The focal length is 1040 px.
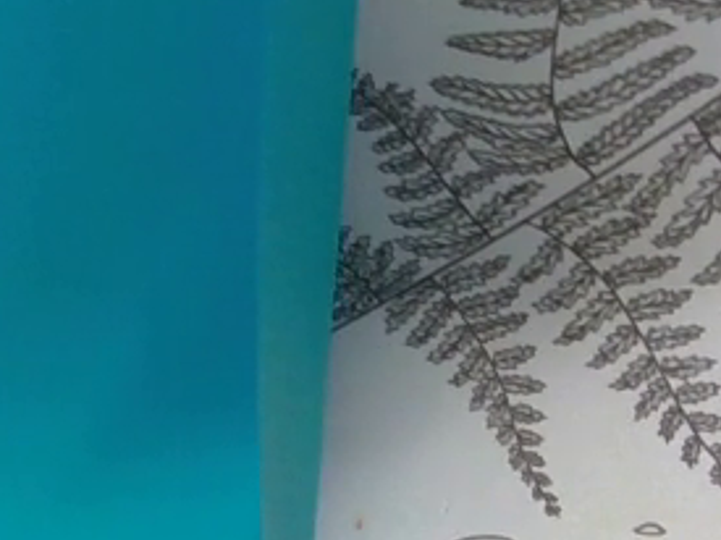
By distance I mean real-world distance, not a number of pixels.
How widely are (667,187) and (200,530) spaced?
0.06 meters

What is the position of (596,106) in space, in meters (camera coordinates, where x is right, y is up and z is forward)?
(0.026, 0.018, 0.118)

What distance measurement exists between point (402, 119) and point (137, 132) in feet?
0.13

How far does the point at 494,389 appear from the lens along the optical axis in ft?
0.42

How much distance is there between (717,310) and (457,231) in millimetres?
30

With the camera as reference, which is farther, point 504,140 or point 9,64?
point 504,140

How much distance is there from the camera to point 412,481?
0.430 ft

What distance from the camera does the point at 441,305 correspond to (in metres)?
0.13

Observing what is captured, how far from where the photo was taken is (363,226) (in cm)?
12.5

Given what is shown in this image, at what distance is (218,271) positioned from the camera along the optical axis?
97mm

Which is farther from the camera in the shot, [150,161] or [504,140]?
[504,140]

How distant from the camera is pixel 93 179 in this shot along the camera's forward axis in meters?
0.09

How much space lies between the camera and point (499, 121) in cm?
12.0

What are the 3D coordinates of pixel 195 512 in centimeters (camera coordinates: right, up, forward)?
(-1.7, -2.5, 10.3)

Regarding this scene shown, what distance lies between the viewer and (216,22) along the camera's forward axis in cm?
9.2

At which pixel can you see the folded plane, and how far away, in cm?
(27, 221), 9.3 cm

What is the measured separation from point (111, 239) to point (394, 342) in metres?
0.04
